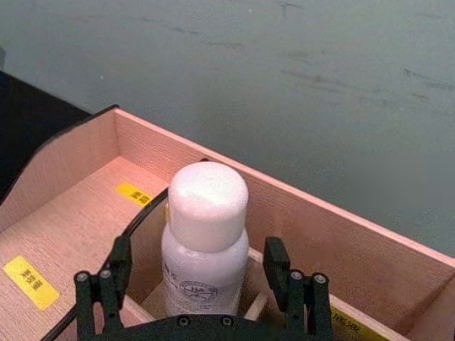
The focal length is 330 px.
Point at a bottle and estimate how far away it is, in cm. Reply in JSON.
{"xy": [204, 235], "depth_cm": 14.1}
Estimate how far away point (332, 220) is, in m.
0.208
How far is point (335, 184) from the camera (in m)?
0.342
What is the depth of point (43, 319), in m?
0.204
